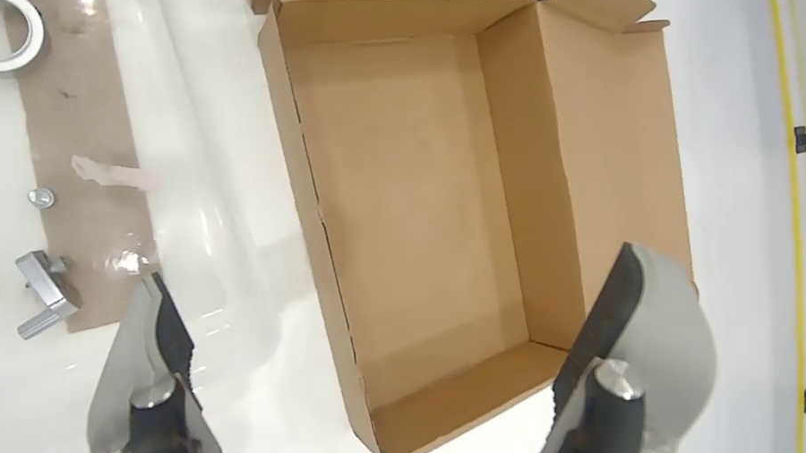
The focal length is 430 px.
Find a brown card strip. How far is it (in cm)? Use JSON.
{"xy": [72, 89], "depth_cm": 26.2}
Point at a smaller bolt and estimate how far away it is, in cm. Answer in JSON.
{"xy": [39, 198], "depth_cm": 24.9}
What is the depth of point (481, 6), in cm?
33.1
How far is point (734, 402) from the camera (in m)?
1.994
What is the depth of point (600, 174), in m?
0.397
